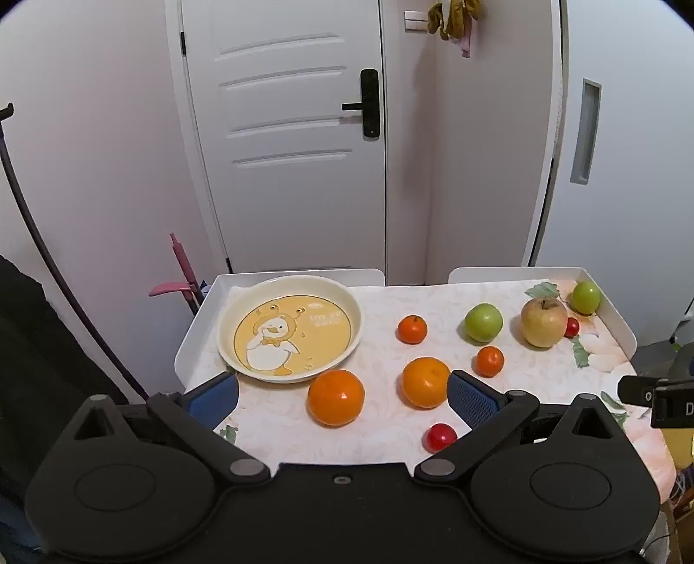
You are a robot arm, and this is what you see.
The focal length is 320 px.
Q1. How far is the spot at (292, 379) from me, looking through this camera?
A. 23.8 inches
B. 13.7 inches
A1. B. 13.7 inches

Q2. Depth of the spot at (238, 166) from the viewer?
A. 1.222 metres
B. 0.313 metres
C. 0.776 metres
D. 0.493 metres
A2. A. 1.222 metres

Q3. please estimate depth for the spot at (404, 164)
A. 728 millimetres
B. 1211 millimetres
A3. B. 1211 millimetres

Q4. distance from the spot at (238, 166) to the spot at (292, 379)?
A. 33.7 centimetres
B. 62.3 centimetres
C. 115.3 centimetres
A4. C. 115.3 centimetres

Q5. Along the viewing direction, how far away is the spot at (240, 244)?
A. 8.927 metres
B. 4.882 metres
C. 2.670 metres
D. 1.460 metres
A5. D. 1.460 metres

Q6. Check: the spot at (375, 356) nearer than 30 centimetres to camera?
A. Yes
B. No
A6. B. No

